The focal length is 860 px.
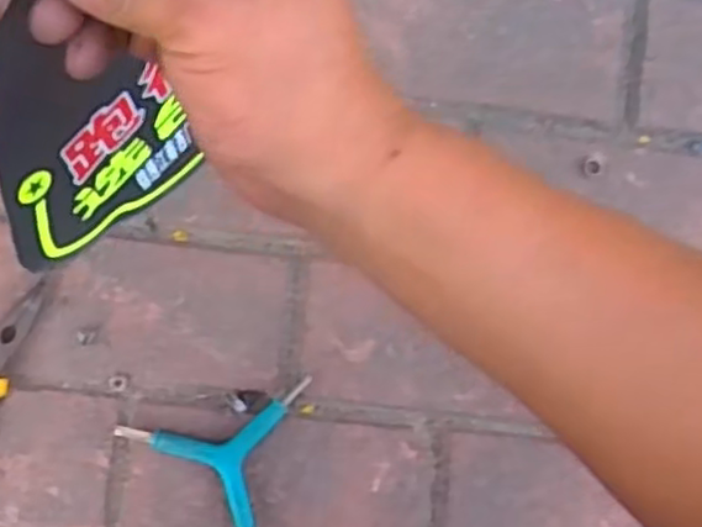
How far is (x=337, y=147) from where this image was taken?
0.836ft

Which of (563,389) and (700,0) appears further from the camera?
(700,0)

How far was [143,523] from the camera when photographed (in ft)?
1.675

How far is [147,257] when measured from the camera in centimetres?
52.0

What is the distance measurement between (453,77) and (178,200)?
190 mm

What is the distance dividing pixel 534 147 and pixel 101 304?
28.8cm

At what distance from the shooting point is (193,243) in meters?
0.533

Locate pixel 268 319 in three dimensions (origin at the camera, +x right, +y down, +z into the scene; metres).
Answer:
(-0.051, 0.034, 0.529)

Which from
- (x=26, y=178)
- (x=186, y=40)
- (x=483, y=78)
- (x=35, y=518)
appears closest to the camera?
(x=186, y=40)

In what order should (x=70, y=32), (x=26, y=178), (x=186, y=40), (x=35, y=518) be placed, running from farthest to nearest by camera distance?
1. (x=35, y=518)
2. (x=26, y=178)
3. (x=70, y=32)
4. (x=186, y=40)

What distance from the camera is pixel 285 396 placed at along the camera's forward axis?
0.528m

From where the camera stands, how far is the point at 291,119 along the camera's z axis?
9.94 inches

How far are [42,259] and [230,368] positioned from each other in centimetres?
15.5

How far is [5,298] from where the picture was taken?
51.1 centimetres

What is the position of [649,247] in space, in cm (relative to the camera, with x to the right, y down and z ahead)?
(8.5, -0.4, 25.7)

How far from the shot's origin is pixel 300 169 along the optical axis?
0.848 feet

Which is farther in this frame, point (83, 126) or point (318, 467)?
point (318, 467)

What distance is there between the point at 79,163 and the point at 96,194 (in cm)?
3.1

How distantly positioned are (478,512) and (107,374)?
0.808 feet

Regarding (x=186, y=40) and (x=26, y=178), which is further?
(x=26, y=178)

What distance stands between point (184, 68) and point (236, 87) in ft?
0.059

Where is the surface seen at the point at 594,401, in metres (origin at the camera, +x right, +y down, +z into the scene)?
(0.071, 0.041, 0.261)

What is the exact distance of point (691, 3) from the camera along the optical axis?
587 millimetres
